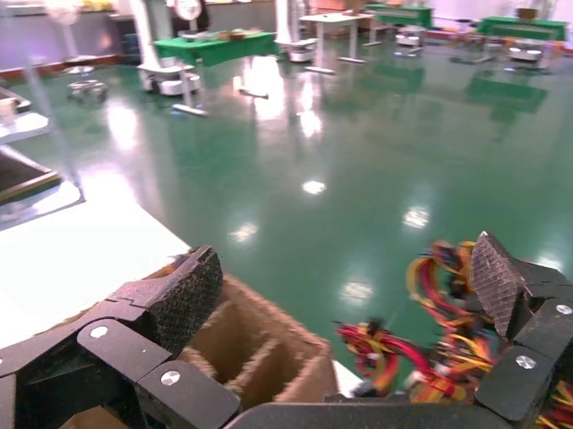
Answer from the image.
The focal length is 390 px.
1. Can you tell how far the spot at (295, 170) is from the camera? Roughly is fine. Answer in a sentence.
Judging by eye, the spot at (295, 170) is 3.1m from the camera.
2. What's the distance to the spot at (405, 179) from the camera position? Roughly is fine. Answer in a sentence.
Relative to the camera, the spot at (405, 179) sits at a depth of 2.8m.
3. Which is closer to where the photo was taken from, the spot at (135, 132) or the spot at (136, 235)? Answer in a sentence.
Measured from the camera, the closer of the spot at (135, 132) and the spot at (136, 235) is the spot at (136, 235).
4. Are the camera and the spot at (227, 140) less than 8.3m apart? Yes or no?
Yes.
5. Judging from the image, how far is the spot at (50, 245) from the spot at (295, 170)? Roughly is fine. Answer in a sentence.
As the crow flies, the spot at (50, 245) to the spot at (295, 170) is 2.1m.
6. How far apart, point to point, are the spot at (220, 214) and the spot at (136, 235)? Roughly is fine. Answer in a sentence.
The spot at (220, 214) and the spot at (136, 235) sit about 1.4m from each other.
